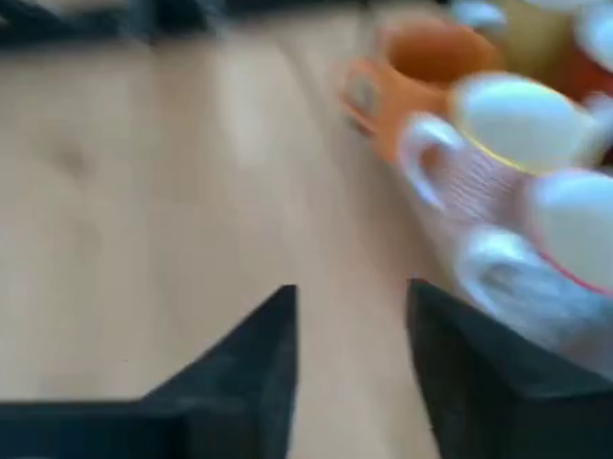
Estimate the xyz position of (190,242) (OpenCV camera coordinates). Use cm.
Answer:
(-10.2, 1.1, 40.1)

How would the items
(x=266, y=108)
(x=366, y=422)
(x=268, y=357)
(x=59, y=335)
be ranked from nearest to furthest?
(x=268, y=357) < (x=366, y=422) < (x=59, y=335) < (x=266, y=108)

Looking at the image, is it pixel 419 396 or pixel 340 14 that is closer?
pixel 419 396

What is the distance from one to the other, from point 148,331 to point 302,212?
0.550 ft

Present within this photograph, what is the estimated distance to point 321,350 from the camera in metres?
0.351

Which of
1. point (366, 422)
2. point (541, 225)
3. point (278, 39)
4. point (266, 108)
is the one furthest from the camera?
point (278, 39)

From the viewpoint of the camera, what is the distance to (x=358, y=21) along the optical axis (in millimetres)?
609

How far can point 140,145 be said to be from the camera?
465 mm

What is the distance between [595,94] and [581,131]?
0.040 metres

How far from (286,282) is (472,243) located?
170 mm

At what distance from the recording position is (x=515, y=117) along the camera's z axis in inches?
11.70

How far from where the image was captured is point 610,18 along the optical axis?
0.336 m

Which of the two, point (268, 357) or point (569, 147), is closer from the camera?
point (268, 357)

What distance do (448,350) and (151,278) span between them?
0.337 metres

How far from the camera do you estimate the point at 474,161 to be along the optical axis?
28.4 cm

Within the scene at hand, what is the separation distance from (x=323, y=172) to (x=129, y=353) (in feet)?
0.787

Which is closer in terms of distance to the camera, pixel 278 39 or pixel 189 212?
pixel 189 212

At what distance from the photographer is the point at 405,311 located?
37.2 centimetres

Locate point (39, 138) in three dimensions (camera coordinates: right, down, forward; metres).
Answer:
(-0.272, -0.092, 0.464)

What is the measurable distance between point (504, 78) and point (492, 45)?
0.055 m

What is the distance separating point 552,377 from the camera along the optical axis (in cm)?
6.3

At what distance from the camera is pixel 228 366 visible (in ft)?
0.220

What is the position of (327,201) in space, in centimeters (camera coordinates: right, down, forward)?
(2.0, -2.6, 43.3)
